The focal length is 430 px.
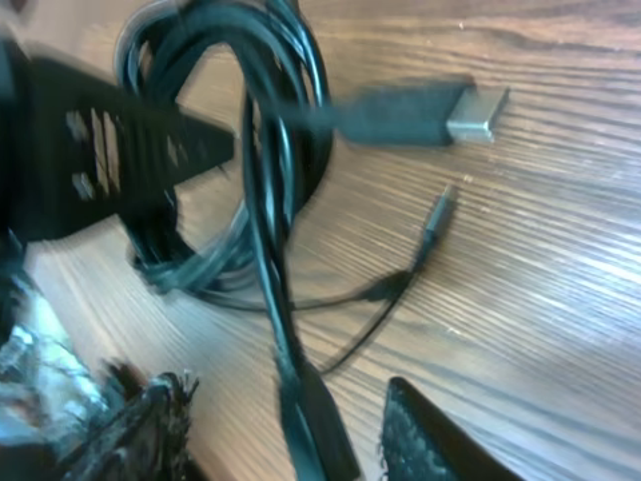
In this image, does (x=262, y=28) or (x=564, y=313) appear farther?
(x=564, y=313)

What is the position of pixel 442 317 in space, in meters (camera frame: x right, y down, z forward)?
(0.065, 0.041, 0.236)

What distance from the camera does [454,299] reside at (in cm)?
23.3

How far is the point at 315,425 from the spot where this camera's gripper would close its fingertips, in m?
0.010

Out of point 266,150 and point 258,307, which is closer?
point 266,150

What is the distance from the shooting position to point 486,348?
0.721 feet

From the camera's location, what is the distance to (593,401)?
0.190m

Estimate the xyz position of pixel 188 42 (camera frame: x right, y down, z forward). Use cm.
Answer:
(-4.7, -7.1, 15.2)

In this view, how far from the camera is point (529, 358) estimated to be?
0.207m

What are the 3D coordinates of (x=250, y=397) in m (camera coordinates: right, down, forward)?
(-0.053, 0.119, 0.326)

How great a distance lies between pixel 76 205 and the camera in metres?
0.144

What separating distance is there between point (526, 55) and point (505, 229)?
3.44 inches

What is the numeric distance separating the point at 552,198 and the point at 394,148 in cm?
9.3

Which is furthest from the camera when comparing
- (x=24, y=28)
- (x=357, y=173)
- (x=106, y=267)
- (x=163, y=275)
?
(x=24, y=28)

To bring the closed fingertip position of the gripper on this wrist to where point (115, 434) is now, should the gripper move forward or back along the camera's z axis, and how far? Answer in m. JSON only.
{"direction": "back", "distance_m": 0.031}

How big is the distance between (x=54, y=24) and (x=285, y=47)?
0.728 metres

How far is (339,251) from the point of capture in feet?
0.933

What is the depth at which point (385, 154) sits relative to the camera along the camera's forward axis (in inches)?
10.61

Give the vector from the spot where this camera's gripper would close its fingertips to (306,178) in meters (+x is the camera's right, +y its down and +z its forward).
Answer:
(0.002, -0.052, 0.030)

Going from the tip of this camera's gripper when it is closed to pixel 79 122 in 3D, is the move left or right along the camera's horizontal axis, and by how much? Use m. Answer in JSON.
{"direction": "left", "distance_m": 0.077}

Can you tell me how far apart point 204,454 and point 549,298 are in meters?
0.293

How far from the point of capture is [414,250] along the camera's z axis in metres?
0.250

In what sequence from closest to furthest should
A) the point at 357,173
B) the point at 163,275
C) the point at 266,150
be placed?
the point at 266,150 → the point at 163,275 → the point at 357,173

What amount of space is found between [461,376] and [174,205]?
0.539 ft

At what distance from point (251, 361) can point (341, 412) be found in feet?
0.290

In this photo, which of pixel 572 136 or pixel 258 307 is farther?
pixel 258 307

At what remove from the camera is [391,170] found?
0.266m
